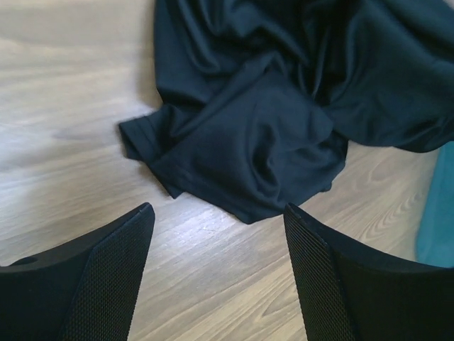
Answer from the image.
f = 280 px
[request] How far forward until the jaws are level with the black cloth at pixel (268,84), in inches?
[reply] Roughly 4.3 in.
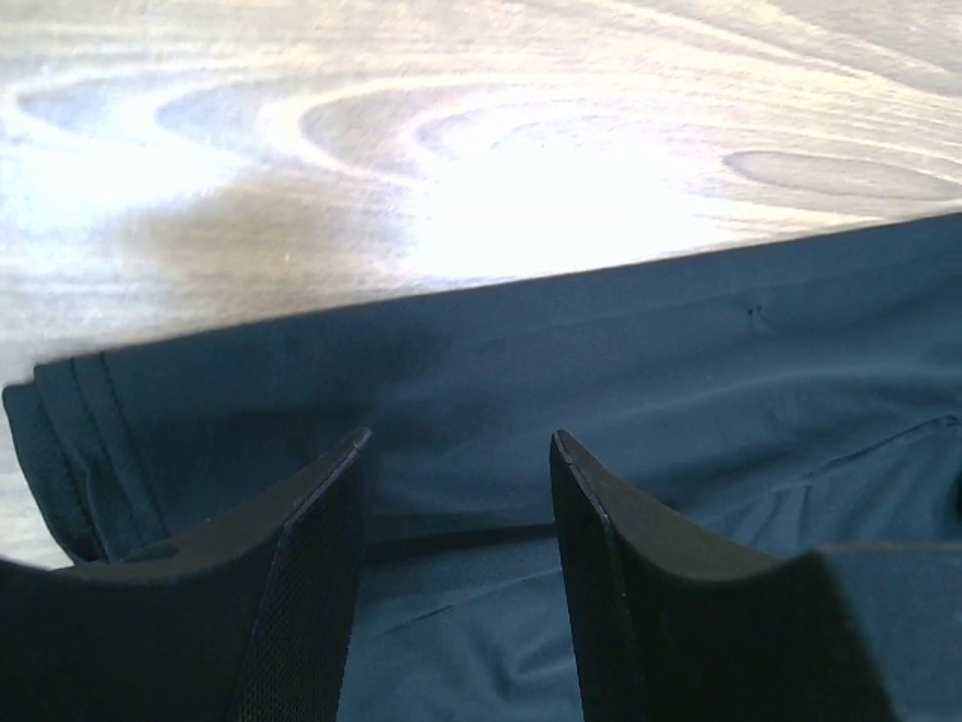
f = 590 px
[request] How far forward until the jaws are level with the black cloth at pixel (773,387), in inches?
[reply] Roughly 2.9 in.
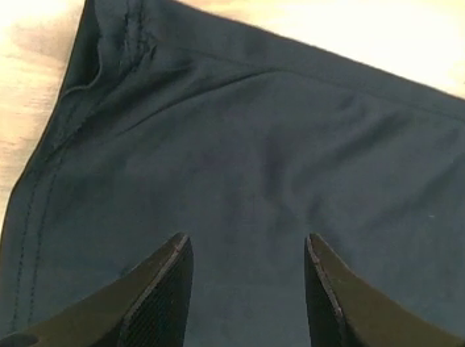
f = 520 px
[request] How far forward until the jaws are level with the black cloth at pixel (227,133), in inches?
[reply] Roughly 3.0 in.
